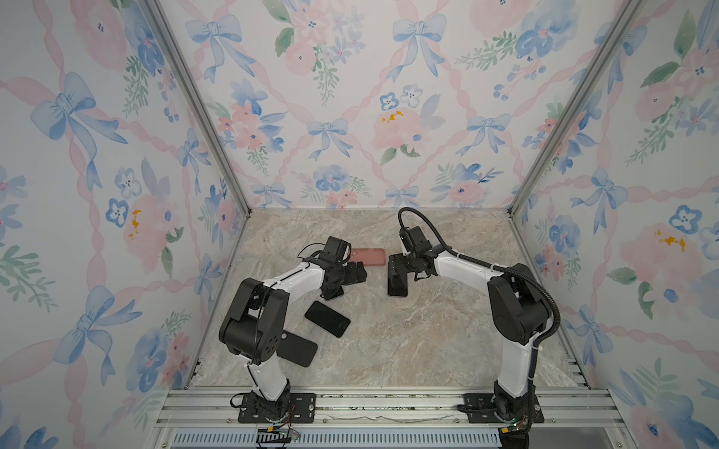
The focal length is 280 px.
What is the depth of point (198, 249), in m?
0.92
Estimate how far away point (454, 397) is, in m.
0.79
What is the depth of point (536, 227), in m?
1.12
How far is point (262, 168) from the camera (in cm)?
110.8
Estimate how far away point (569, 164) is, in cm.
94.1
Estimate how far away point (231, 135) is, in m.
0.99
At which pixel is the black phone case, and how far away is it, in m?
(301, 351), 0.861 m
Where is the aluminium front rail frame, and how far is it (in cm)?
(405, 413), 75.9 cm
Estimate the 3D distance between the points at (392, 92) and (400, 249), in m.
0.56
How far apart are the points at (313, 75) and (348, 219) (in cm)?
55.2
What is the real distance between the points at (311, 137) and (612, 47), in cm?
91.0
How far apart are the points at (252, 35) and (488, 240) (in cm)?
105.6
